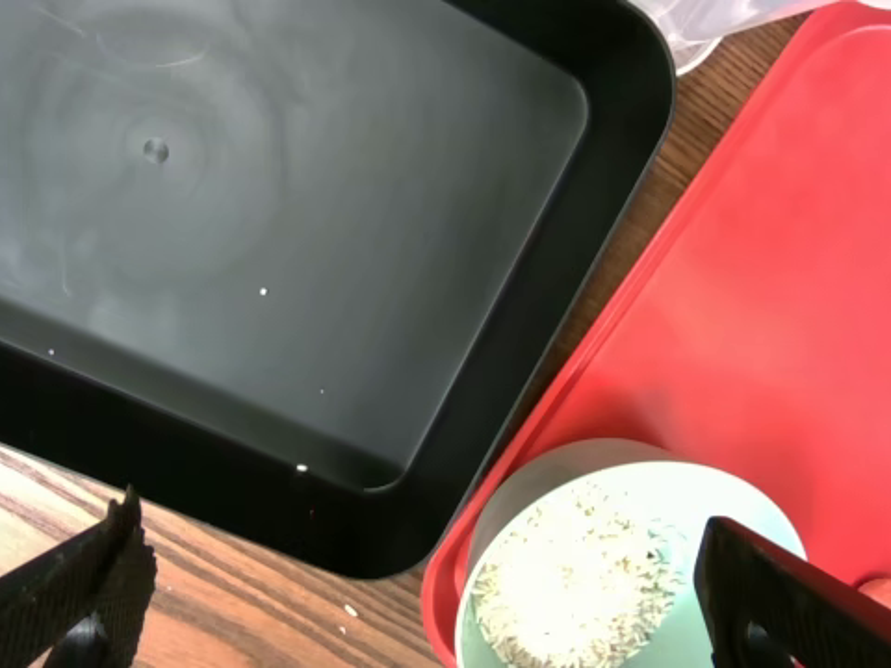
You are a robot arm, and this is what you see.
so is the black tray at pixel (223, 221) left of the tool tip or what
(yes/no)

yes

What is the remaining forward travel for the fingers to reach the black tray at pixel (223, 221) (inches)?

5.0 in

